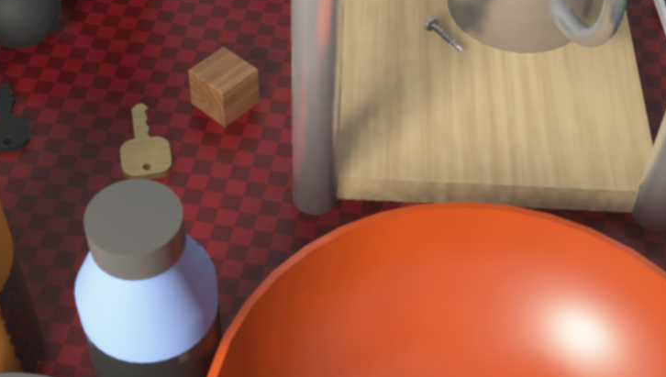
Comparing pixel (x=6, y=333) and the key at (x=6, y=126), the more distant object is the key at (x=6, y=126).
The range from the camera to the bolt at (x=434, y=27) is 21.2 inches.
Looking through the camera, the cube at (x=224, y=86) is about 19.9 inches away.
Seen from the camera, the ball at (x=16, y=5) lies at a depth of 20.5 inches.
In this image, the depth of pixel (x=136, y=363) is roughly 14.1 inches.
